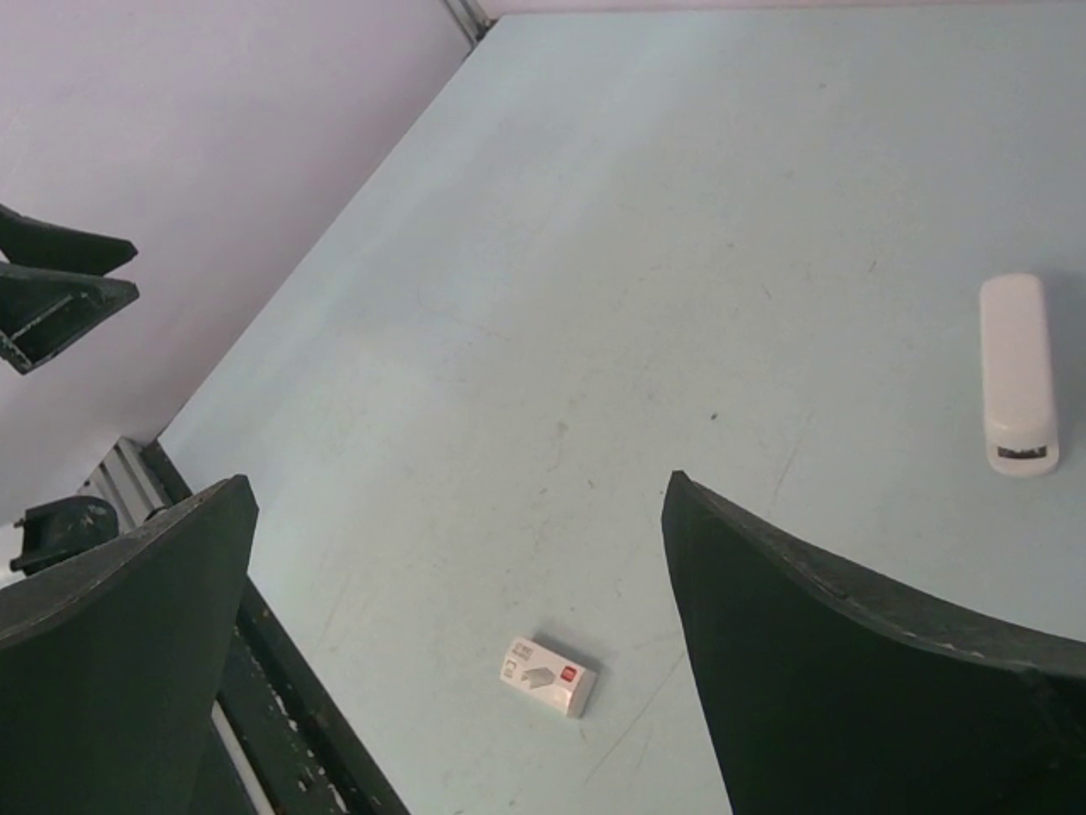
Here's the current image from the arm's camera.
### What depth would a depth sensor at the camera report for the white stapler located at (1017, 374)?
~14.0 inches.

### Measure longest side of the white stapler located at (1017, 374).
~4.2 inches.

